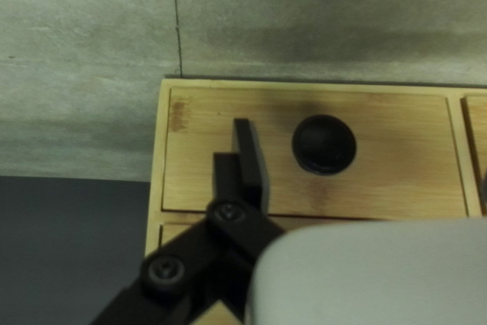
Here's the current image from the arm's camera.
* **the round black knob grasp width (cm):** 3.0
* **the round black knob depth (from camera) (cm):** 20.3
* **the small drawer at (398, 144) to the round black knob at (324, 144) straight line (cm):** 5.1
